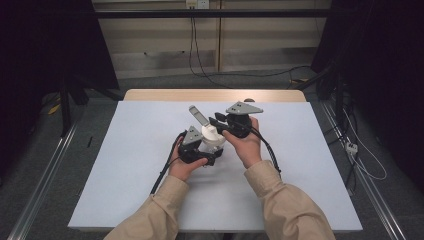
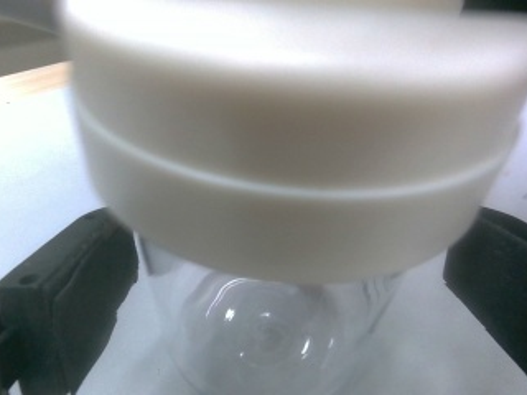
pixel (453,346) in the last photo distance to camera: 13.8cm
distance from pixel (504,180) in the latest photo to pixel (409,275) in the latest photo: 11.5cm
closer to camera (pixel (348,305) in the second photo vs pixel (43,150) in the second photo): pixel (348,305) in the second photo
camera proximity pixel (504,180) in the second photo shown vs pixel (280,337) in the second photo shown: pixel (280,337) in the second photo shown
